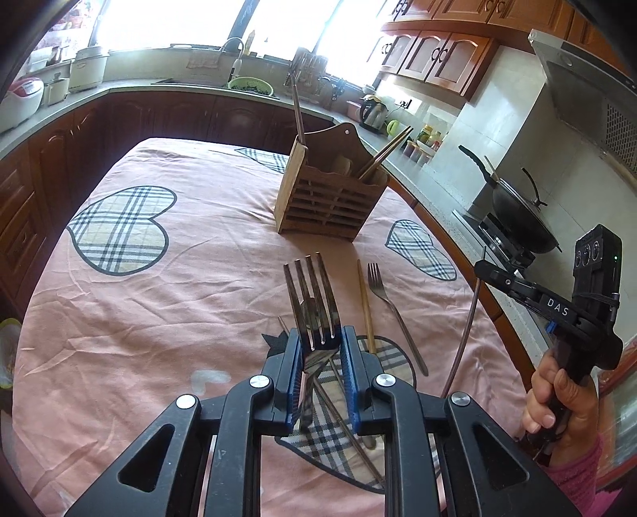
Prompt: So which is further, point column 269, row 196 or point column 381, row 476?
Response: point column 269, row 196

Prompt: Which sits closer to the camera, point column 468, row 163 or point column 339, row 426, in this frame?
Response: point column 339, row 426

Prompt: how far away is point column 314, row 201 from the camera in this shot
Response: 14.0 inches

